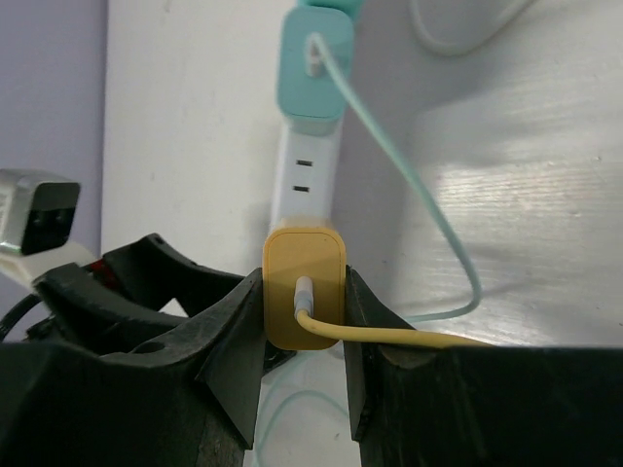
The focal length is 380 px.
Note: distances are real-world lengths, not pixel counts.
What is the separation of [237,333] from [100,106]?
0.712 meters

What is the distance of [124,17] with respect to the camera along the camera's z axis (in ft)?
1.956

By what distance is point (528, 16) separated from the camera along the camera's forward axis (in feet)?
0.587

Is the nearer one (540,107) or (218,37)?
(540,107)

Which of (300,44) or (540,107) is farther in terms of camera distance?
(540,107)

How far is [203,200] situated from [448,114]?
27.4 cm

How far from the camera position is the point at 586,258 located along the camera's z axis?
0.529 feet

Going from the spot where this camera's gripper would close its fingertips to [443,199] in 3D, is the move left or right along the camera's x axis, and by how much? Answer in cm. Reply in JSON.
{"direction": "right", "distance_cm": 7.3}

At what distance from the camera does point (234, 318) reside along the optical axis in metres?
0.098

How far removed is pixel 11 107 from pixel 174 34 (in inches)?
12.59

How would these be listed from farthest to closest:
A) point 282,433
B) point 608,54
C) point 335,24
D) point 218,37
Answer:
1. point 218,37
2. point 282,433
3. point 608,54
4. point 335,24

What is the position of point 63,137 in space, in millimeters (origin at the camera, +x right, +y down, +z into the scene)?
(-421, -155, 623)

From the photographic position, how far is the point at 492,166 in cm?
19.0

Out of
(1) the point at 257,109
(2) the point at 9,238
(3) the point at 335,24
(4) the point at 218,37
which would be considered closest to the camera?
(3) the point at 335,24

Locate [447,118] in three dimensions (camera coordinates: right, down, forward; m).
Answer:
(0.070, -0.062, 0.208)

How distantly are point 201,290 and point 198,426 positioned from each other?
0.216 m

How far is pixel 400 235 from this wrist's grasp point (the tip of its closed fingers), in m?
0.096

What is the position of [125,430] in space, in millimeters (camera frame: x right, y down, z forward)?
(-26, 27, 51)

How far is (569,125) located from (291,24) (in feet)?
0.417

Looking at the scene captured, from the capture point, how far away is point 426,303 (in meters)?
0.214

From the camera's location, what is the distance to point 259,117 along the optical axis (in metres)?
0.331

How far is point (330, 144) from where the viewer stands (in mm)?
157

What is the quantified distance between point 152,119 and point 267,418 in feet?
1.313

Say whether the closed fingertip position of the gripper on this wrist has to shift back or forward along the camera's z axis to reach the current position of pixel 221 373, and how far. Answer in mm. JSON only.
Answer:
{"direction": "back", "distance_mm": 65}

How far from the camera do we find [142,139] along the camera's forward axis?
0.529 meters

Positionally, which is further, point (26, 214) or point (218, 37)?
point (218, 37)

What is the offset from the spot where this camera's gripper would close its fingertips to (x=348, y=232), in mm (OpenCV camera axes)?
(25, -18, 107)
